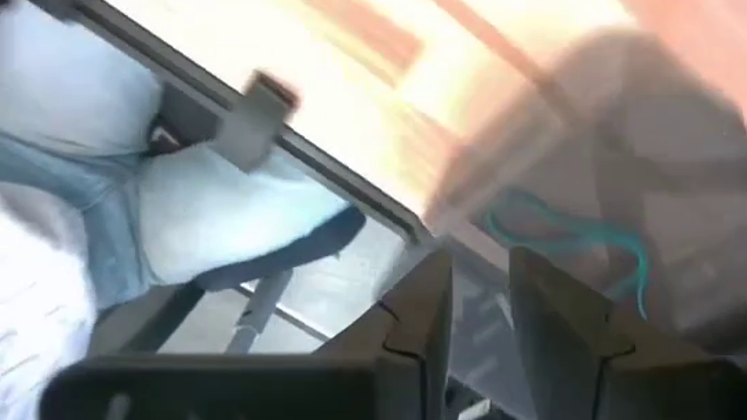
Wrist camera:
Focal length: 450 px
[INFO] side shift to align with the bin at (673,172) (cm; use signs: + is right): 9.6
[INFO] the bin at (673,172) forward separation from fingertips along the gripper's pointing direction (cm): 9.9
